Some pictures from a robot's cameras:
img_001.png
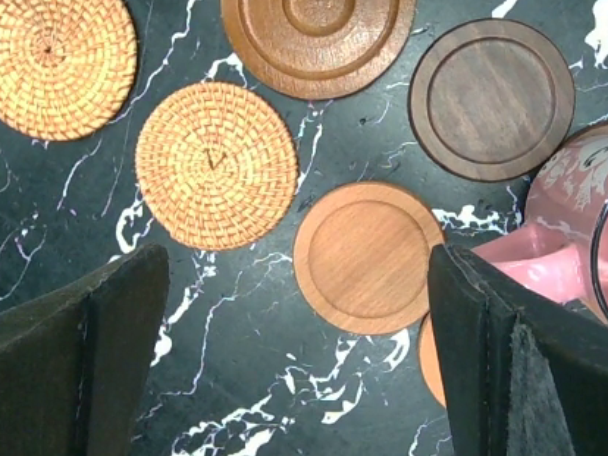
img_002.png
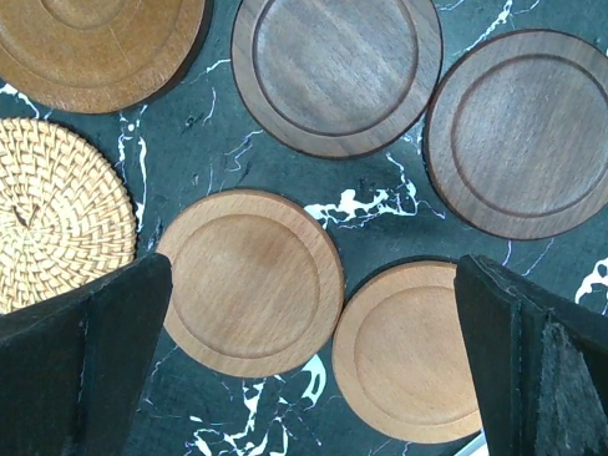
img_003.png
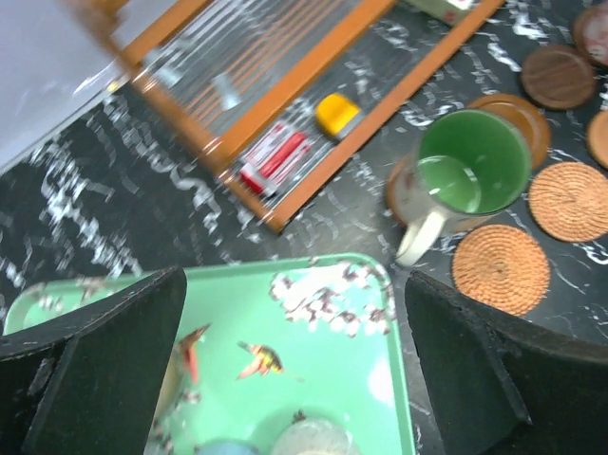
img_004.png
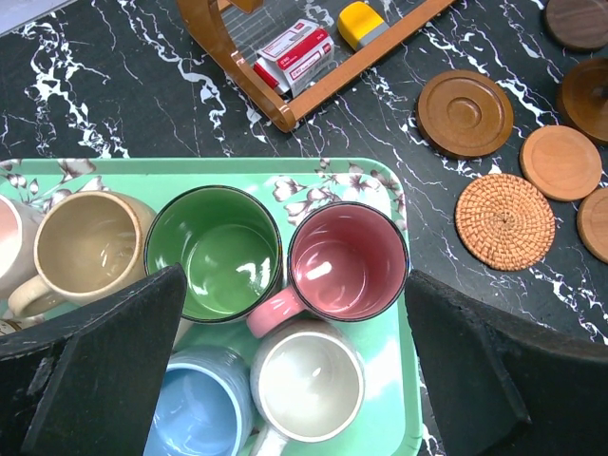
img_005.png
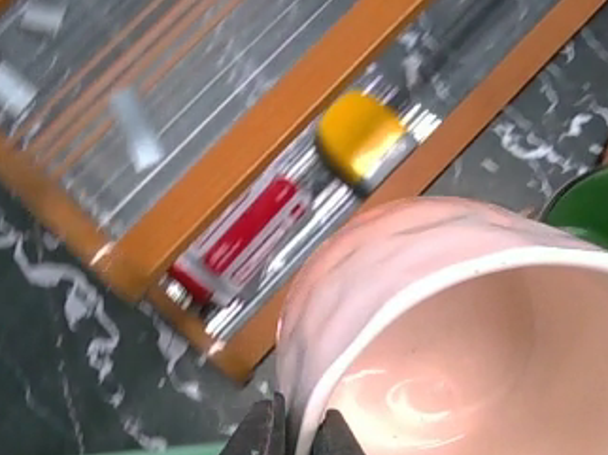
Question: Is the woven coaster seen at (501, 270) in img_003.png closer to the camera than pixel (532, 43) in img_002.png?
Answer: no

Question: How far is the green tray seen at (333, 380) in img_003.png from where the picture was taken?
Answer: 40.9 centimetres

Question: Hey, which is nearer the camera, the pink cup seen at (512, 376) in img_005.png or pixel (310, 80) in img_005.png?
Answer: the pink cup seen at (512, 376) in img_005.png

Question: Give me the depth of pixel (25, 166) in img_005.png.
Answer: 27.7 centimetres

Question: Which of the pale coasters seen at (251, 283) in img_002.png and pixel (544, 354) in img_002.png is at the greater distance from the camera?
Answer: the pale coasters seen at (251, 283) in img_002.png

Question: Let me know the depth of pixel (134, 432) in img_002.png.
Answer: 26.1 centimetres

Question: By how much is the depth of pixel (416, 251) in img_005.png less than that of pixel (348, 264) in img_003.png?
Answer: 28.6 centimetres

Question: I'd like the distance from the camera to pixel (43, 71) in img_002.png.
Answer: 21.6 centimetres

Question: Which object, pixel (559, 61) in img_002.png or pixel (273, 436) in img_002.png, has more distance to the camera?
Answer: pixel (273, 436) in img_002.png

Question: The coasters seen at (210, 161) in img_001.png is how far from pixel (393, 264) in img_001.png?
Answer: 12.2 centimetres

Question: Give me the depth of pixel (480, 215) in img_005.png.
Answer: 16.8 centimetres

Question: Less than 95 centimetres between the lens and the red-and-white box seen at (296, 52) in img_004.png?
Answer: yes

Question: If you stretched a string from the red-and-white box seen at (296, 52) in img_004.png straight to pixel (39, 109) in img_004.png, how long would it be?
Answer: 29.7 centimetres

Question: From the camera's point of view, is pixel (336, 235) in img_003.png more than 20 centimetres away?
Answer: yes

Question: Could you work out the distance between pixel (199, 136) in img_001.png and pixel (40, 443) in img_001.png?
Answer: 26.9 centimetres

